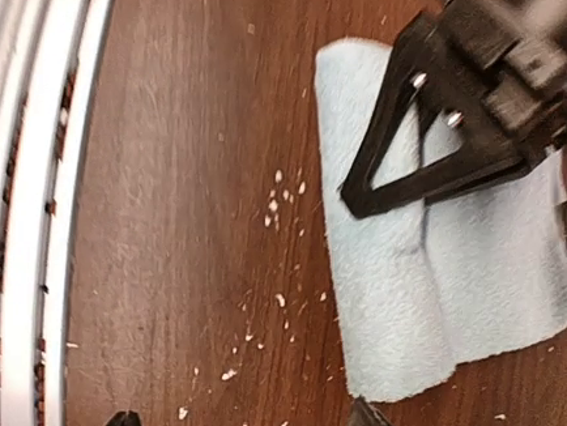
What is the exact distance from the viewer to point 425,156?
19.3cm

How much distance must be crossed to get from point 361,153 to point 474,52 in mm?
68

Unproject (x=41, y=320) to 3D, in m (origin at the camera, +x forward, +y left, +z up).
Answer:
(0.211, 0.130, -0.060)

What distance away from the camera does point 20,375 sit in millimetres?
207

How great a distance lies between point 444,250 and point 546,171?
0.083 m

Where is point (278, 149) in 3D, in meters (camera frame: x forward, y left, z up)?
(0.226, 0.002, 0.032)

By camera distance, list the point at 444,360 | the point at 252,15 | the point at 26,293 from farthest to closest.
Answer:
the point at 252,15 > the point at 26,293 > the point at 444,360

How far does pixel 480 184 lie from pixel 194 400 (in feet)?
0.567

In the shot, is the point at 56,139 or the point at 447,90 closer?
the point at 447,90

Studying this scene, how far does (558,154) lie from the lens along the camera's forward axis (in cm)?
22.8

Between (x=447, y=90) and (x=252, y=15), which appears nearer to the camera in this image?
(x=447, y=90)

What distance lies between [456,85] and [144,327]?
0.182m

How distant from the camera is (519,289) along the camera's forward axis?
209 mm

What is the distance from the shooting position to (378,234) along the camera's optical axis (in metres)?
0.184

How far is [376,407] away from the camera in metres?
0.217

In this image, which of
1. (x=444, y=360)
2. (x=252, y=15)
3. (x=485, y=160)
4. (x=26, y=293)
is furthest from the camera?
(x=252, y=15)

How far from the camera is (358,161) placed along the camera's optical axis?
0.184 meters

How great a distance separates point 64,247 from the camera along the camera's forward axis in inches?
8.47

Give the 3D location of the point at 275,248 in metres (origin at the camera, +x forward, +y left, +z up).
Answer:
(0.221, 0.004, -0.018)

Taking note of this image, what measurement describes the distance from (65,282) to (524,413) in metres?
0.273

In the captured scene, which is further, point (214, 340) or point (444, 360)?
point (214, 340)

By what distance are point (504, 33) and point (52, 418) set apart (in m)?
0.276

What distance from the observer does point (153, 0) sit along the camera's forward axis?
0.230m
